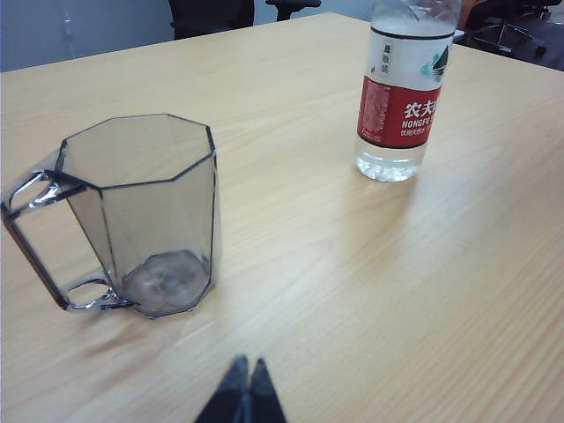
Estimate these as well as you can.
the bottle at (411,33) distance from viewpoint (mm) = 293
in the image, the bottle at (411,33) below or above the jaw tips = above
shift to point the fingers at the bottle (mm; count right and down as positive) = (96, -52)
